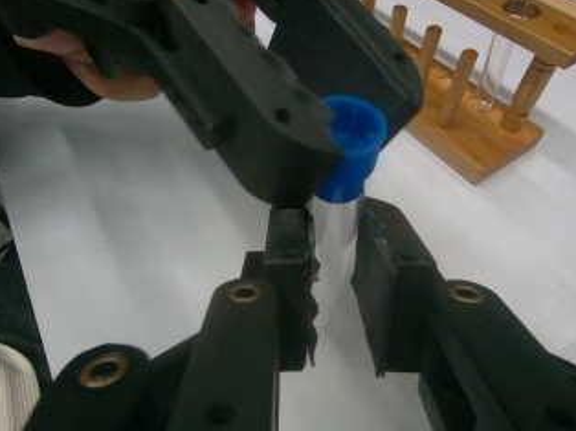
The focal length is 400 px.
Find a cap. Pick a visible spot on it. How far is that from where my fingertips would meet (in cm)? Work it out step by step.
Where the fingertips would meet: pixel (324, 241), depth ~ 11.2 cm
Cap: pixel (351, 147), depth ~ 6.8 cm
Forward = object depth - fingertip depth = 6.8 - 11.2 = -4.4 cm
Right of the fingertips ~ 0.1 cm
Down from the fingertips ~ -1.9 cm
Straight-line distance = sqrt(forward**2 + right**2 + down**2) = sqrt((-4.4)**2 + 0.1**2 + (-1.9)**2) = 4.8 cm
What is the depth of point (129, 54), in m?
0.083
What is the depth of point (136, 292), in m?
0.222
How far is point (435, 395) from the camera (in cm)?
7.1
